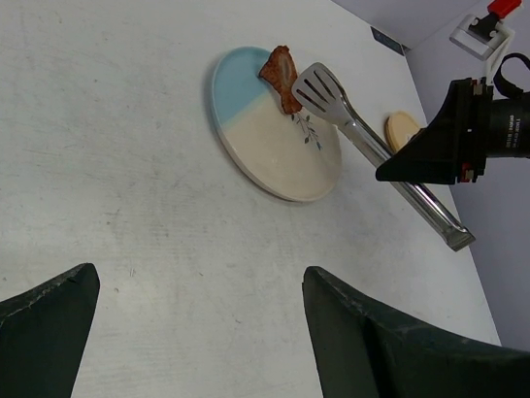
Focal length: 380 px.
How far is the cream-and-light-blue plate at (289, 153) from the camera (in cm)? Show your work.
True span: about 20.2 cm
Opposite edges: (217, 66), (327, 194)
Apparent span = sqrt((327 - 217)^2 + (194 - 66)^2) = 169 px
Depth = focal length * true span / apparent span = 380 * 20.2 / 169 = 45.4 cm
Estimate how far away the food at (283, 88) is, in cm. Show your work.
True span: about 7.8 cm
Opposite edges: (271, 54), (293, 113)
Apparent span = sqrt((293 - 271)^2 + (113 - 54)^2) = 63 px
Depth = focal length * true span / apparent span = 380 * 7.8 / 63 = 47.0 cm
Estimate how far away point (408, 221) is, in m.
0.586
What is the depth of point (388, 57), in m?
0.742
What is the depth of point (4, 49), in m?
0.309
